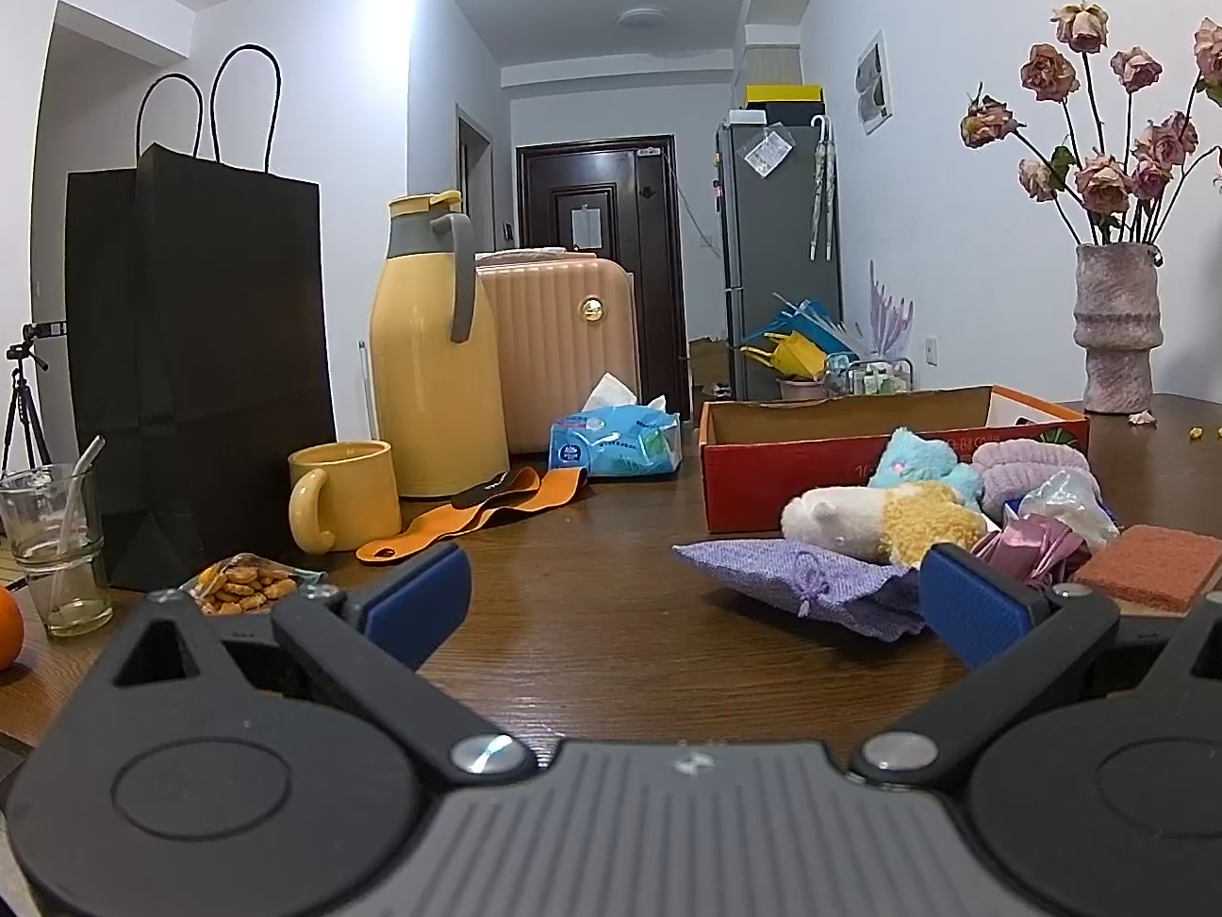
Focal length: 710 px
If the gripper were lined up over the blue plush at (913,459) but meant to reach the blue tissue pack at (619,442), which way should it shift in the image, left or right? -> Left.
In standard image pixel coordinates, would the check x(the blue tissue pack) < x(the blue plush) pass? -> Yes.
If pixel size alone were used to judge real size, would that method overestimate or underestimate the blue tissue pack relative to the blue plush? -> Underestimate.
